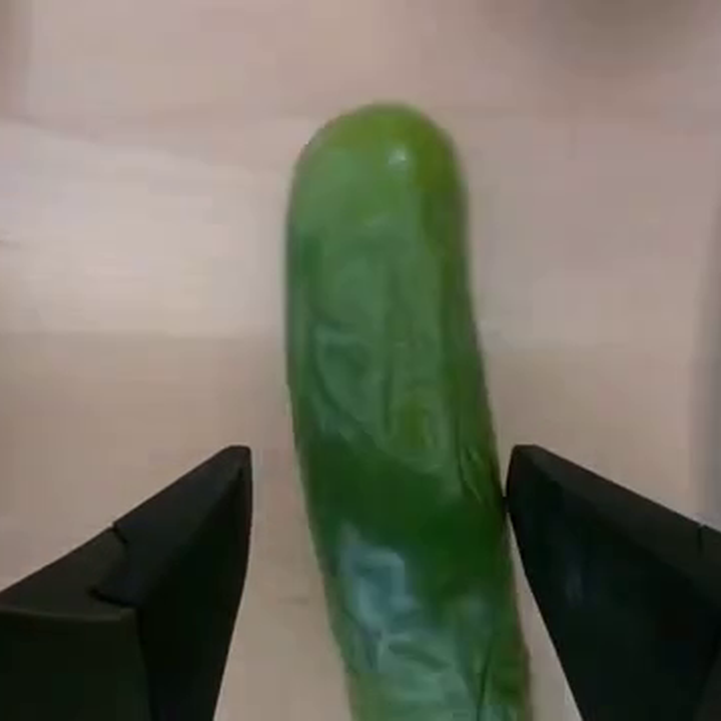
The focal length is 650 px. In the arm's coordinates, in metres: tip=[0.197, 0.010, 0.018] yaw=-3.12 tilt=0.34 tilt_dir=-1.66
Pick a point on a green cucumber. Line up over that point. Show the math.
Green cucumber: pixel (391, 401)
Spot straight below the gripper: (374, 478)
Error right in the image ~ 0.002 m
Error up in the image ~ 0.013 m
Image right, in the arm's axes = (cos(yaw), sin(yaw)) = (cos(-3.12), sin(-3.12)) = (-1.000, -0.022)
Image up, in the arm's axes = (-sin(yaw), cos(yaw)) = (0.022, -1.000)
Move = error right * image right + error up * image up = 0.002 * (-1.000, -0.022) + 0.013 * (0.022, -1.000) = (-0.002, -0.013) m
Target = tip + move = (0.197, 0.010) + (-0.002, -0.013) = (0.195, -0.003) m
Length of the move = sqrt((-0.002)**2 + (-0.013)**2) = 0.013 m
Lined up already (within 0.02 m)? 0.013 < 0.02, so yes
